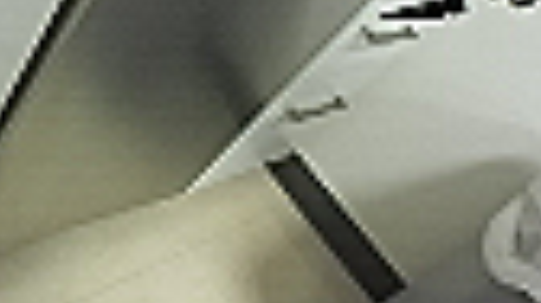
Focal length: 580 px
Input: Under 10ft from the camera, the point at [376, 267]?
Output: Yes
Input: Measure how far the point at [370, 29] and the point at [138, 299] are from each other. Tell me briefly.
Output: Around 2ft, point to point.
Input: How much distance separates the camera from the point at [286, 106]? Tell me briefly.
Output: Roughly 4ft.
